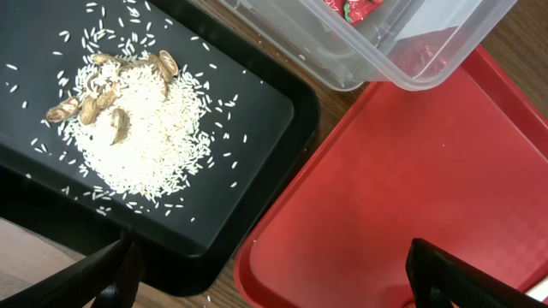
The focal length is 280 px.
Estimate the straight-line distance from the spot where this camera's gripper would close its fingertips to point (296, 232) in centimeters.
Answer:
16.6

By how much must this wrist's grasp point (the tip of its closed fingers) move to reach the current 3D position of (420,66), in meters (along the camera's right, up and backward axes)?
(0.081, 0.082, -0.056)

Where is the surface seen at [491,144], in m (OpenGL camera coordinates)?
(0.213, 0.011, -0.269)

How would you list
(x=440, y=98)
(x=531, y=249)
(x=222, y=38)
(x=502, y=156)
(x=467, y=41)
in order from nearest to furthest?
(x=467, y=41) → (x=222, y=38) → (x=440, y=98) → (x=502, y=156) → (x=531, y=249)

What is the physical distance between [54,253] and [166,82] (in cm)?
17.4

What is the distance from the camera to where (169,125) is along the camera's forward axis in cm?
21.5

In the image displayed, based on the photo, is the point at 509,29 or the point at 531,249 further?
the point at 531,249

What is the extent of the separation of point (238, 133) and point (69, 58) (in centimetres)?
13.5

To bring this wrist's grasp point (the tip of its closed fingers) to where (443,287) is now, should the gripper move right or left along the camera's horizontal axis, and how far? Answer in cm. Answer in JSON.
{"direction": "right", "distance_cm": 4.7}

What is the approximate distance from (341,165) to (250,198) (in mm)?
86

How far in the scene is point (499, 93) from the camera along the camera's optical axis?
0.25 metres

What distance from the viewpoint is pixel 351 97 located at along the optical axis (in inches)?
9.47

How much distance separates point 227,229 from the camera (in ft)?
0.78

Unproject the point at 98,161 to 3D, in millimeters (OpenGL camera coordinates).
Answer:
(-139, -5, -217)

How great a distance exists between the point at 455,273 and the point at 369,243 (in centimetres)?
21.3

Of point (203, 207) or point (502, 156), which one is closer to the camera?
point (203, 207)

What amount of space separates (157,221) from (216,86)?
12.3 cm

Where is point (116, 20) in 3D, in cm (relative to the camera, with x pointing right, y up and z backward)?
(-11.6, 9.9, -20.3)

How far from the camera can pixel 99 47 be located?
8.03 inches

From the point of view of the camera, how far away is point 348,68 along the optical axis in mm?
229

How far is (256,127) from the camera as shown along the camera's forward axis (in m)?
0.23

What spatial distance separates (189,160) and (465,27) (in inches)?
7.94

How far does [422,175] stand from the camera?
10.41 inches

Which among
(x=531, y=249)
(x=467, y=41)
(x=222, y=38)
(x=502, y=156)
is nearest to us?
(x=467, y=41)

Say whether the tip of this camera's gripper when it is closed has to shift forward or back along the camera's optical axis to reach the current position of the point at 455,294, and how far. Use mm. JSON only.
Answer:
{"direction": "back", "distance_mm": 25}

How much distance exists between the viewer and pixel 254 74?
0.734ft

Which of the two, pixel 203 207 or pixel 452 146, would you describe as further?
pixel 452 146
